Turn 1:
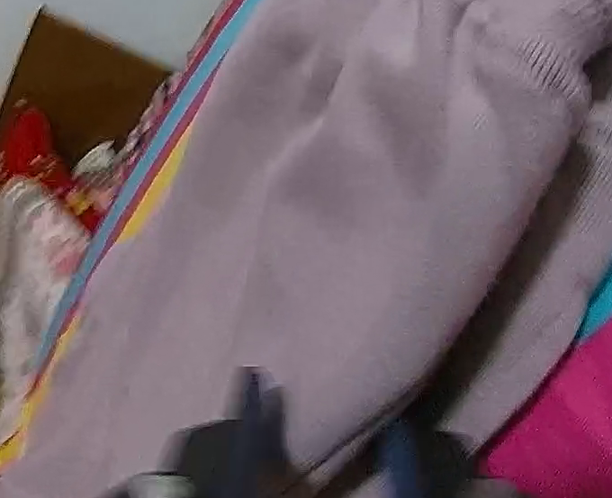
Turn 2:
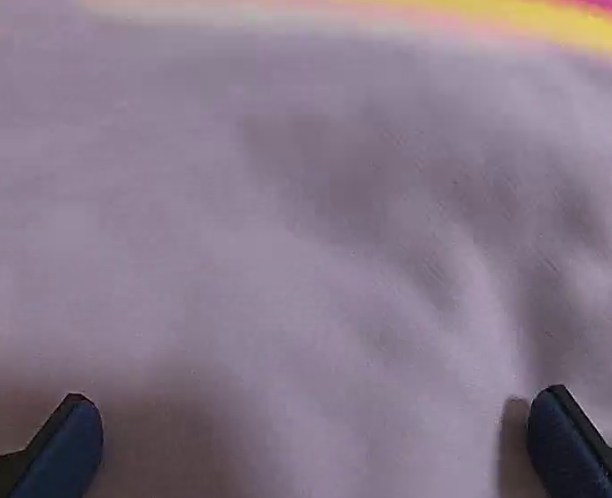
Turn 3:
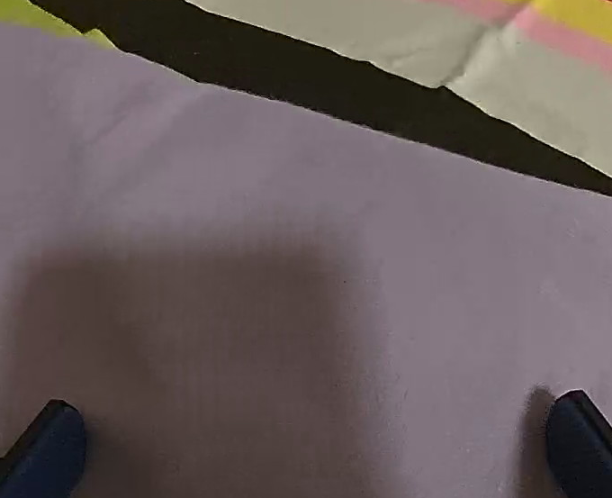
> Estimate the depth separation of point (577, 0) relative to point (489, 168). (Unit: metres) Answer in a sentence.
The camera's distance to point (577, 0) is greater than its distance to point (489, 168) by 0.08m.
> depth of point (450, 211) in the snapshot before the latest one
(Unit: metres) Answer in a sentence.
The camera sees point (450, 211) in the snapshot before the latest one at a depth of 0.15m.
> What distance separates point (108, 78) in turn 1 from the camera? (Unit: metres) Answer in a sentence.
The z-distance from the camera to point (108, 78) in turn 1 is 1.62m.
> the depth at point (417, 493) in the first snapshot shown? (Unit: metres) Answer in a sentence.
Point (417, 493) in the first snapshot shown sits 0.08m from the camera.
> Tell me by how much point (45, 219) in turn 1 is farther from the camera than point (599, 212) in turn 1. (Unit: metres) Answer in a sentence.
Point (45, 219) in turn 1 is more remote from the camera than point (599, 212) in turn 1 by 1.27m.
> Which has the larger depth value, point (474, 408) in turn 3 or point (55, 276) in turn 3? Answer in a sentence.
Comparing point (55, 276) in turn 3 and point (474, 408) in turn 3, the more distant object is point (55, 276) in turn 3.
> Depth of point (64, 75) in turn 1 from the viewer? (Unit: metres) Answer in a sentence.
From the look of it, point (64, 75) in turn 1 is 1.57m from the camera.
